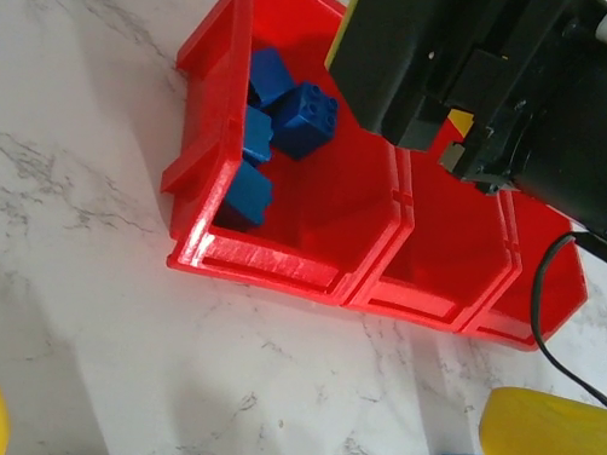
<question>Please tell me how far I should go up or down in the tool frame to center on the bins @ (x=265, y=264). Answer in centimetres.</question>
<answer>5.8 cm down</answer>
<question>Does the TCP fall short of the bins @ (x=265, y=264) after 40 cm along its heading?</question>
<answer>no</answer>
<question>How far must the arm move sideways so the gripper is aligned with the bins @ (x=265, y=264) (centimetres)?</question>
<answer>1.1 cm right</answer>
